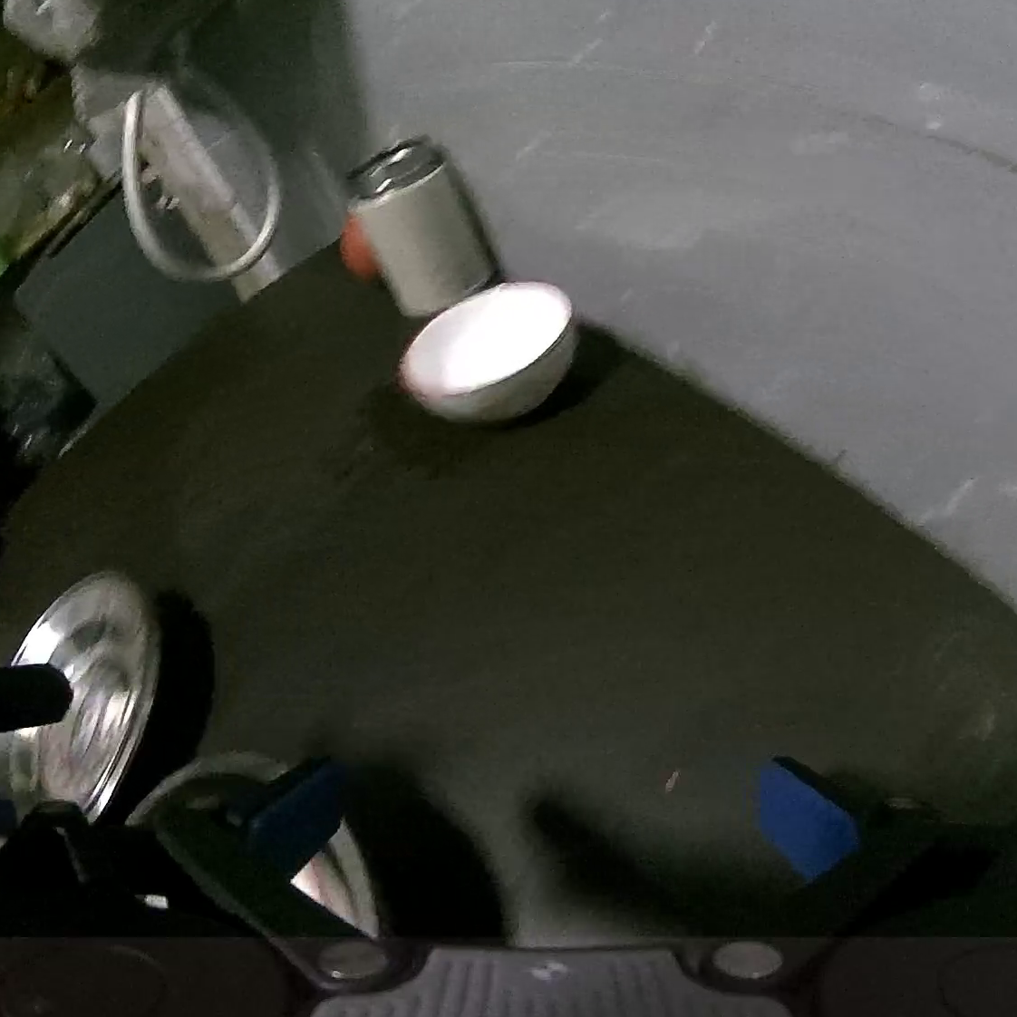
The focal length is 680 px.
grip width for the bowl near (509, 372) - 8.0 centimeters
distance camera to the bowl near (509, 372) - 27.2 centimeters
